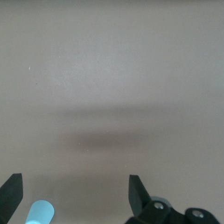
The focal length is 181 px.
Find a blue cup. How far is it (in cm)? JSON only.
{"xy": [39, 213], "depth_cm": 51.3}
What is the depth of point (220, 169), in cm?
53.0
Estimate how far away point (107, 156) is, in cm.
53.9
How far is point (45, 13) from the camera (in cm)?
49.3
